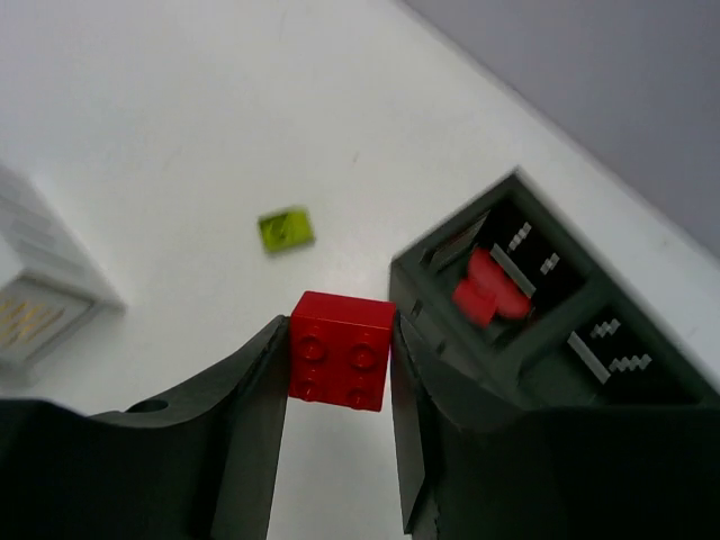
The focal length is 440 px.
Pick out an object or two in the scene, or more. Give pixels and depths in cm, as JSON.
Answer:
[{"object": "black box", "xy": [540, 282], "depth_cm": 32.6}]

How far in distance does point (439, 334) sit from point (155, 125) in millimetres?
379

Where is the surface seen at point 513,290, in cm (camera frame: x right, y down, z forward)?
(11.5, 1.1, 33.1)

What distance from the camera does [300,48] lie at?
19.01 inches

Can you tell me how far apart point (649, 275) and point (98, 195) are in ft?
1.783

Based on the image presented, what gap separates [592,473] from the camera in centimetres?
3.1

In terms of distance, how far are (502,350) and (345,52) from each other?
374 millimetres

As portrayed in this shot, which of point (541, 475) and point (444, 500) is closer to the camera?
point (541, 475)

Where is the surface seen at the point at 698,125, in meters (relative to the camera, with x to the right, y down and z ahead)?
(0.255, -0.114, 0.329)

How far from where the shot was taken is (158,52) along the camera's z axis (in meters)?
0.491

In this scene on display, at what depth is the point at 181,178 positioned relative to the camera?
17.66 inches

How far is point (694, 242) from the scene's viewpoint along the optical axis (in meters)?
0.406

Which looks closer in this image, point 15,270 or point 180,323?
point 15,270

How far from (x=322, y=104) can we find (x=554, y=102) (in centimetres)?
23.1

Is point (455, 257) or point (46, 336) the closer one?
point (455, 257)

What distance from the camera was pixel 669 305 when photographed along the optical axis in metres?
0.393

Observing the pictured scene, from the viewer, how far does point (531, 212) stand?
28.5 centimetres

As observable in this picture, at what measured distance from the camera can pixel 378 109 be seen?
45.8 cm
